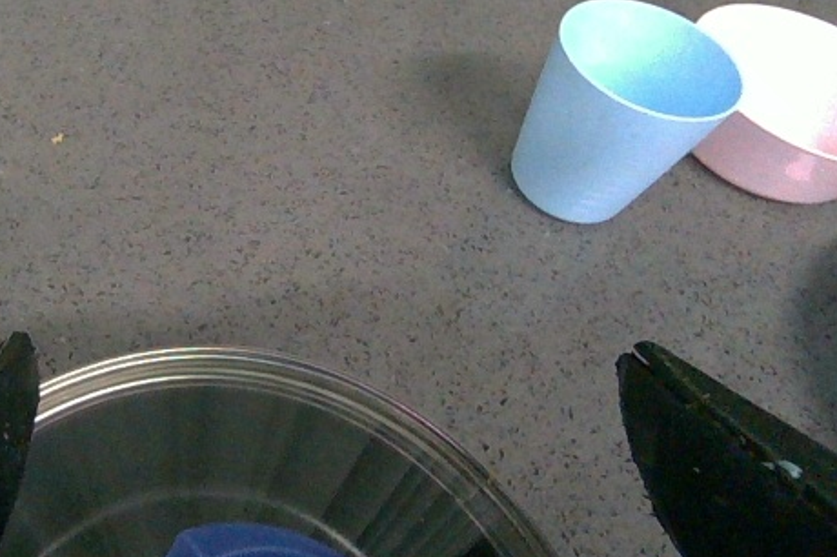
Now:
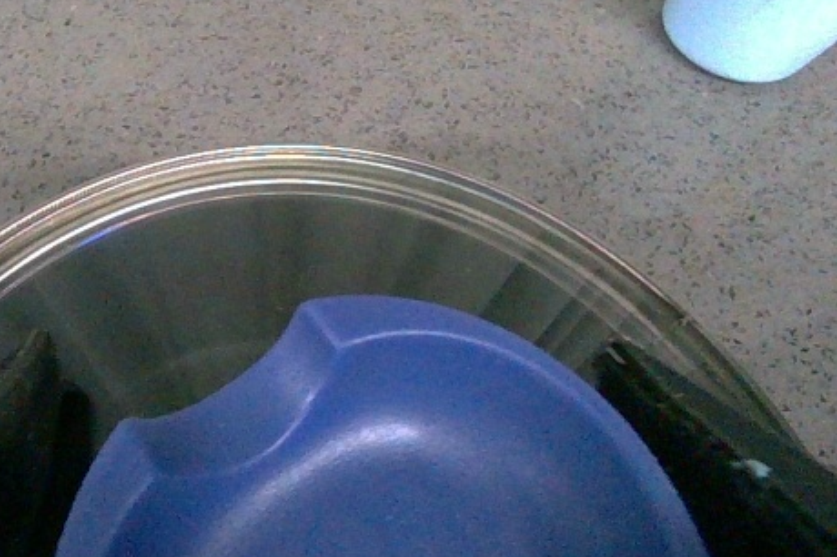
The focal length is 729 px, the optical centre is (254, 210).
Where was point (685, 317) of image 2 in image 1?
[494, 475]
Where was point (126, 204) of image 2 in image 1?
[57, 407]
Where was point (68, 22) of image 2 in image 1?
out of view
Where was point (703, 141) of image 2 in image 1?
[546, 276]
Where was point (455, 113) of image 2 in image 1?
[340, 261]
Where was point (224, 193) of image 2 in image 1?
[137, 391]
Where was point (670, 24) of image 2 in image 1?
[516, 175]
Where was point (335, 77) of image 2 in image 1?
[236, 232]
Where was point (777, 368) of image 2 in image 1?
[608, 478]
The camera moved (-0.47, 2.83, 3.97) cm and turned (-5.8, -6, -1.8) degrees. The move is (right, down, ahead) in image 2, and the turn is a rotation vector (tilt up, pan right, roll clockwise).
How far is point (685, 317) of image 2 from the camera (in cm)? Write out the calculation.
Same point in image 1: (494, 475)
Lens distortion: small
Without the rotation = (494, 475) rotated by (5.8, 6, 1.8) degrees = (565, 411)
Shift in x = 565 − 685 = -120 px
Pixels from centre = 565 − 254 = 311 px
Depth = (focal length × move right − pixels from centre × move ahead) / shift = (729 × (-0.47) − 311 × 3.97) / (-120) = (-342.63 − 1234.67) / (-120) = -1577.3 / (-120) = 13.1 cm
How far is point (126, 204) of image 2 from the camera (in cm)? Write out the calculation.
Same point in image 1: (57, 407)
Lens distortion: small
Without the rotation = (57, 407) rotated by (5.8, 6, 1.8) degrees = (136, 321)
Shift in y = 321 − 204 = 117 px
Pixels from centre = 321 − 210 = 111 px
Depth = (focal length × move down − pixels from centre × move ahead) / shift = (729 × 2.83 − 111 × 3.97) / 117 = (2063.07 − 440.67) / 117 = 1622.4 / 117 = 13.9 cm
